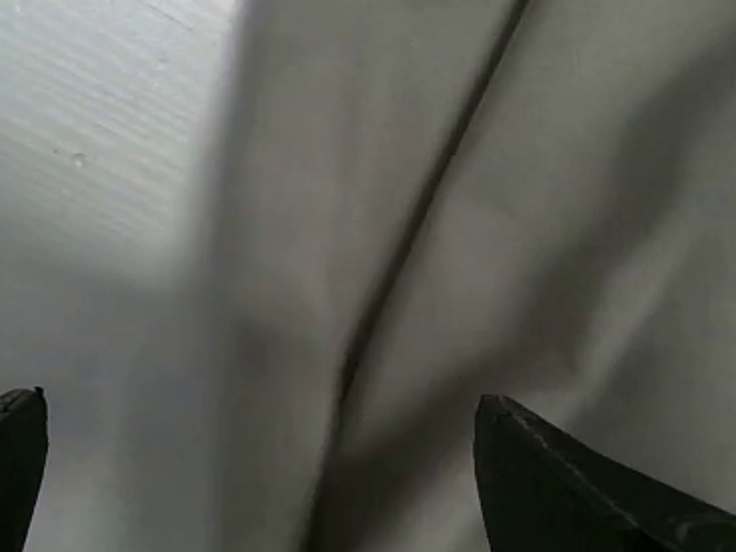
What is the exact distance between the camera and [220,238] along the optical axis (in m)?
0.235

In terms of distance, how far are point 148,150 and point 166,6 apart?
3.8cm

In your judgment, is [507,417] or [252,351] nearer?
[507,417]

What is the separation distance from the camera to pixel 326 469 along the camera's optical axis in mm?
272

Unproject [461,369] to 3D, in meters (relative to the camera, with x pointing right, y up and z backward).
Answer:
(0.032, -0.033, -0.280)

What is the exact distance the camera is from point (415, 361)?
27.1 centimetres

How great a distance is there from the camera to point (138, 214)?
0.732ft

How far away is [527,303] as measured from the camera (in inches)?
11.10

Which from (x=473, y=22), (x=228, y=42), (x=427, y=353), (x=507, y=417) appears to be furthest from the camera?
(x=427, y=353)

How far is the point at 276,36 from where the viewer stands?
8.73 inches

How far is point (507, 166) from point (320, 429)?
106 millimetres

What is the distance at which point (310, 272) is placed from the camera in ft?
0.802

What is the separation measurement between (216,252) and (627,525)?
0.563 ft

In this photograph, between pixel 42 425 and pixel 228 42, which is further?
pixel 228 42

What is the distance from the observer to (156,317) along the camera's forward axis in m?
0.236

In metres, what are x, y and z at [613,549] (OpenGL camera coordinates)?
(0.027, -0.030, -0.087)

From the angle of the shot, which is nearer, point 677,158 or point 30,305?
point 30,305

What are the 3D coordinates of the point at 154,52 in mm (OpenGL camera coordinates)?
(-58, 60, -210)

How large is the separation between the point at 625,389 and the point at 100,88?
0.744 feet

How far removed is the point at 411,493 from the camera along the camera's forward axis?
28.0 cm

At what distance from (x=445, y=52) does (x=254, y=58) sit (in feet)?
0.191

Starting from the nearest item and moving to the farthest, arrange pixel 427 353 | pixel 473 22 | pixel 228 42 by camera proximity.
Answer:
pixel 228 42 < pixel 473 22 < pixel 427 353

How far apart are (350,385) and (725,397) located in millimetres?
179
